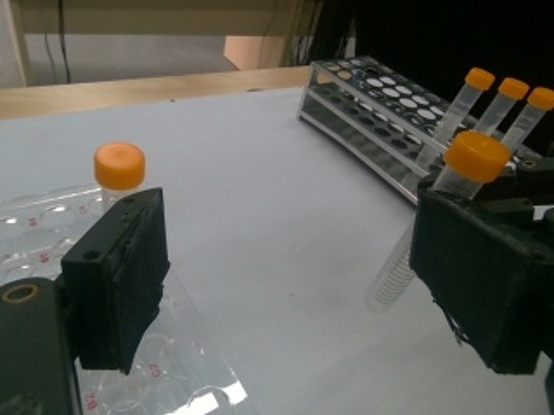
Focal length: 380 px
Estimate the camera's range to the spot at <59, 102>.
0.415 m or so.
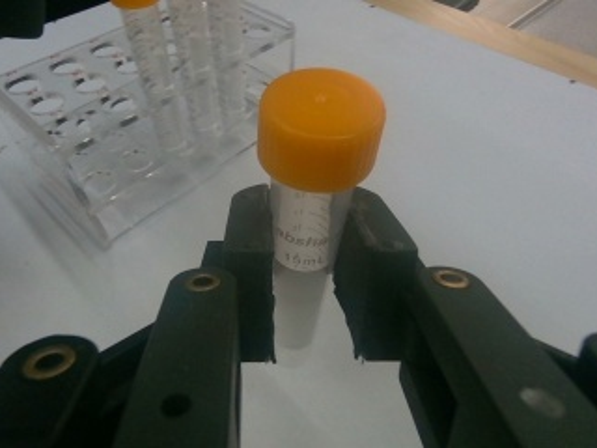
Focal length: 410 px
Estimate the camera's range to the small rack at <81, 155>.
0.175 m or so.
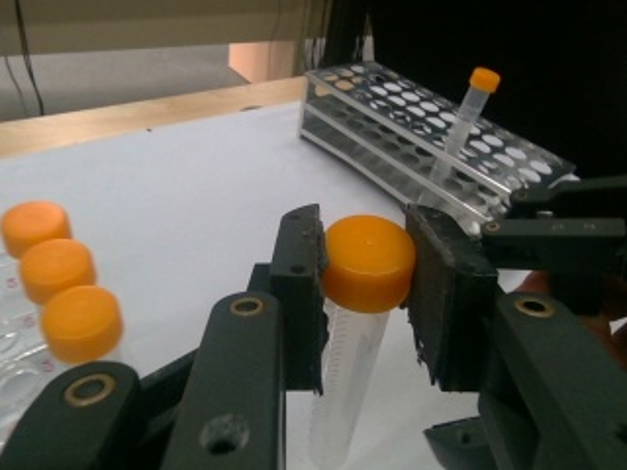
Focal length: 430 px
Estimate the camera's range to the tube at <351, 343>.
0.112 m or so.
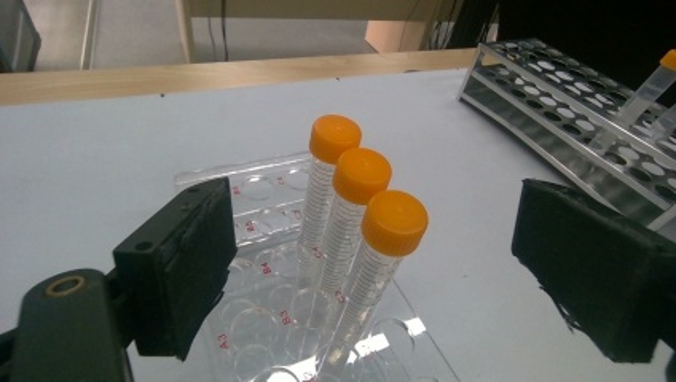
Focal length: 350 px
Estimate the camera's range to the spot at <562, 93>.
0.329 m or so.
